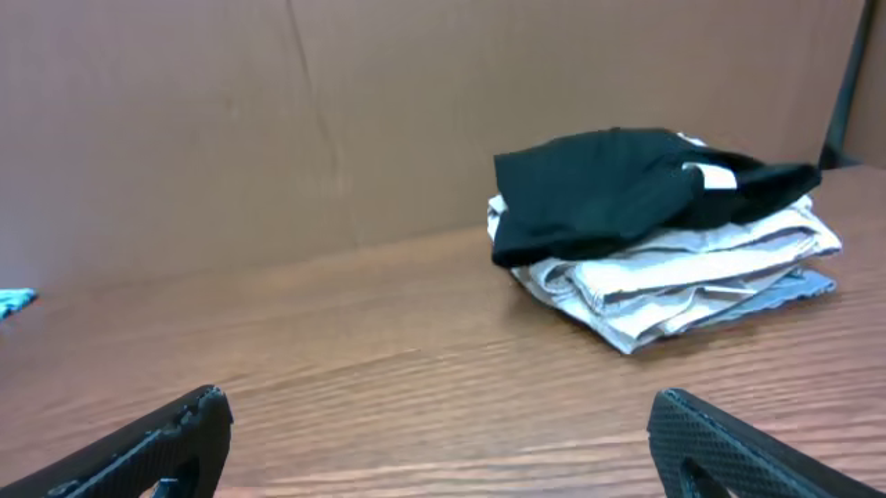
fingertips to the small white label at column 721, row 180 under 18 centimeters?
no

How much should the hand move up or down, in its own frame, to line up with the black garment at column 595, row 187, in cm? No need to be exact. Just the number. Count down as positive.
5

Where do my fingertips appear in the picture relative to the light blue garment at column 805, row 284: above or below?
below

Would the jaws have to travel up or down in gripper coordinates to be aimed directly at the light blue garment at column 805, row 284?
down

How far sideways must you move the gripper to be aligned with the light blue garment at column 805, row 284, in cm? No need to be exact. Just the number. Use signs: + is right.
31

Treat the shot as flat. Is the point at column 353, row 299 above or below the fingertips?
above

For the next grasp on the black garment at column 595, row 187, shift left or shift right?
right

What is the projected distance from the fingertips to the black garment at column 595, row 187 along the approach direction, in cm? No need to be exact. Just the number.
33

